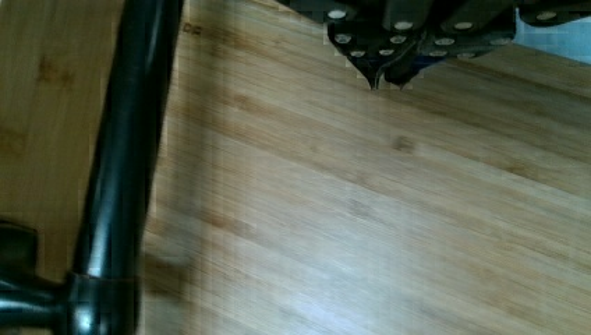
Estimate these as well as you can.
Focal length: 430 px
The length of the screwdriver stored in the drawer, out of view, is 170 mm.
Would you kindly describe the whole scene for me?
A light wooden surface with visible grain and a few knots fills most of the view. A glossy black bar runs down the left side and meets another black piece near the bottom left corner. Dark gripper fingers with metal fasteners reach in from the top edge.
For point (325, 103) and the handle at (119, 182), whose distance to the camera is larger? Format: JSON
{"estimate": "point (325, 103)"}
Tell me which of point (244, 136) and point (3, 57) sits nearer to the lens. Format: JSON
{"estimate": "point (3, 57)"}
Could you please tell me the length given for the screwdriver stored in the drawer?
170 mm
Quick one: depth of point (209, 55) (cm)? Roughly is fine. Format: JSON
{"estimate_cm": 23}
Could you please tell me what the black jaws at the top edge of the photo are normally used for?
Gripping and holding objects
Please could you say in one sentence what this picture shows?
The picture shows a black gripper above a wooden surface, with a shiny black bar on the left side.
